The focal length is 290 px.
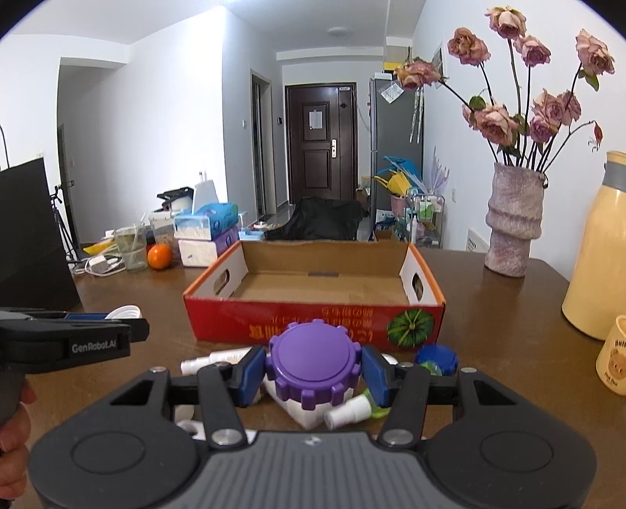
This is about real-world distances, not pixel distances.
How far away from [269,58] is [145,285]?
14.519 ft

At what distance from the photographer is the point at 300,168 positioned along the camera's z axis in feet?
15.348

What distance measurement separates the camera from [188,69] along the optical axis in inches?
87.19

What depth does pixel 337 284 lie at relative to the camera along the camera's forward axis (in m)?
0.525

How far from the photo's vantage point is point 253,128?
3.347m

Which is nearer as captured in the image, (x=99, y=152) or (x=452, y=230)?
(x=452, y=230)

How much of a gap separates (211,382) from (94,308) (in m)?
0.560

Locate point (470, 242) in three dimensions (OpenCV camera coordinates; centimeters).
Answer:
(85.5, -22.1, 142.1)

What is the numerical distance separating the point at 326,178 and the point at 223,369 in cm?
494.1

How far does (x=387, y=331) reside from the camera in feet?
1.111

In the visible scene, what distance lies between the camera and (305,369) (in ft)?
0.424

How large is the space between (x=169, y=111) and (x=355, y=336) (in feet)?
10.673

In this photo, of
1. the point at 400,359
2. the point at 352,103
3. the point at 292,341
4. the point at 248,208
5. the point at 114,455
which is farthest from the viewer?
the point at 352,103

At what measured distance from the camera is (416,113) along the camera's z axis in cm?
253.9

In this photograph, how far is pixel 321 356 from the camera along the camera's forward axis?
0.134 metres

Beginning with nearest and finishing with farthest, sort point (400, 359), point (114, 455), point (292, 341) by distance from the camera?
1. point (114, 455)
2. point (292, 341)
3. point (400, 359)

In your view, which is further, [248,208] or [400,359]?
[248,208]

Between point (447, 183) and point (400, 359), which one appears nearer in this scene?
point (400, 359)

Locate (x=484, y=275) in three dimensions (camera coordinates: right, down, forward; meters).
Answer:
(0.365, -0.016, 0.551)

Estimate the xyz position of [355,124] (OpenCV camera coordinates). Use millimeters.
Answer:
(675, -2571, 4194)

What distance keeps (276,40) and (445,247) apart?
3.751 meters

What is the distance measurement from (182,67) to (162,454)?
11.265ft

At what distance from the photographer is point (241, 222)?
3148 millimetres
